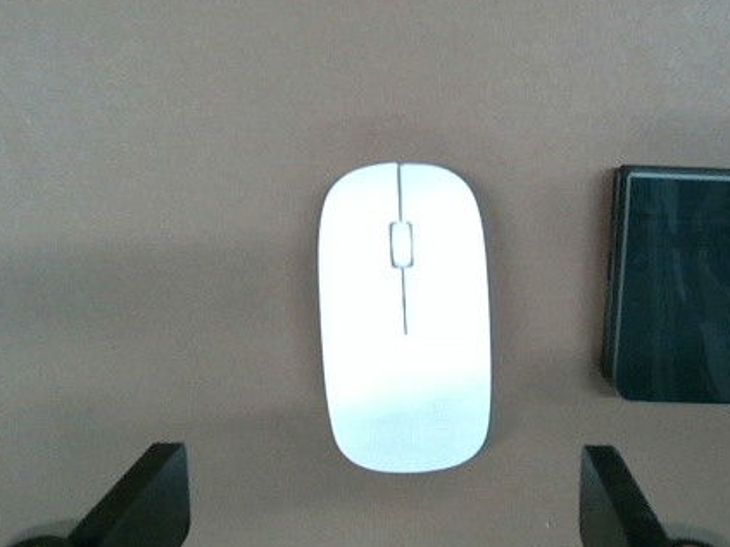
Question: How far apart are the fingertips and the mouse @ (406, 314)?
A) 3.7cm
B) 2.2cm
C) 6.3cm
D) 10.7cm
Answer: C

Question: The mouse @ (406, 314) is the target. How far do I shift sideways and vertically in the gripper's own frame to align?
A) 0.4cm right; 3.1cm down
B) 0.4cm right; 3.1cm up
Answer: B

